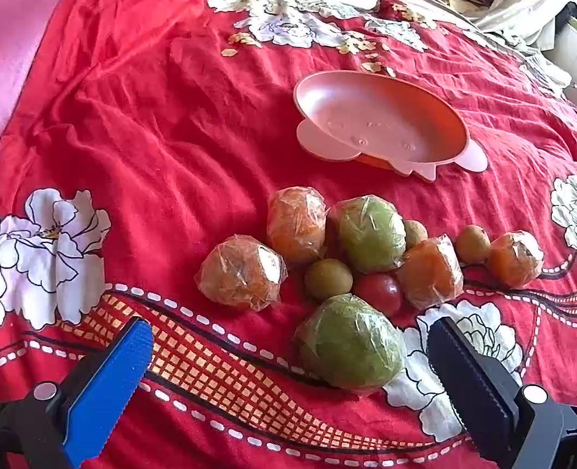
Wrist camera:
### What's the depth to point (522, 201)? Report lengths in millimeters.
around 248 millimetres

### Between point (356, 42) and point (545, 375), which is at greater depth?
point (356, 42)

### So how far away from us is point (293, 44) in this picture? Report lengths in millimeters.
around 347 millimetres

